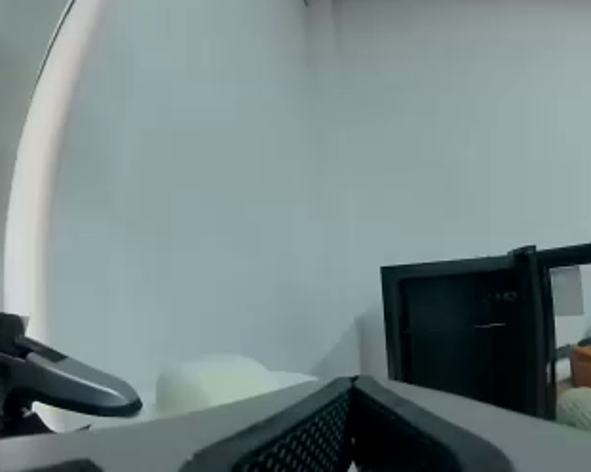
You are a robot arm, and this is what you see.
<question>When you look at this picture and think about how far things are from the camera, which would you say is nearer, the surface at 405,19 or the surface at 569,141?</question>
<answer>surface at 569,141</answer>
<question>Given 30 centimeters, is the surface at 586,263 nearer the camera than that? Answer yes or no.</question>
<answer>no</answer>
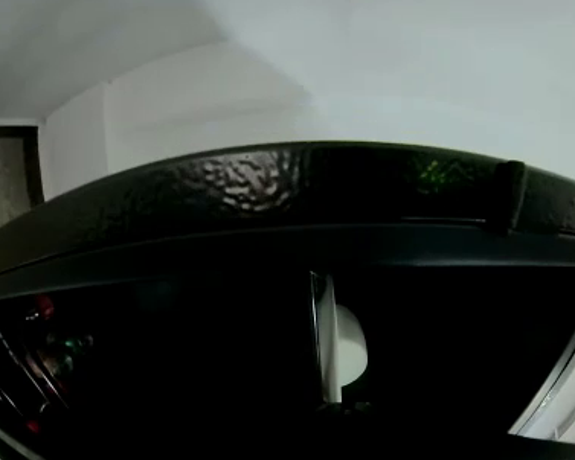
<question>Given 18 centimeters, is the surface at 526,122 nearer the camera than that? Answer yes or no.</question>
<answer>no</answer>
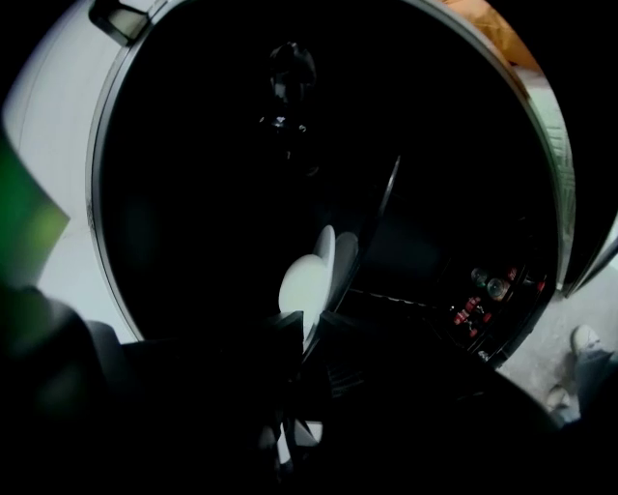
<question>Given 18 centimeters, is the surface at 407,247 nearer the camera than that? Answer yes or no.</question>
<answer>no</answer>
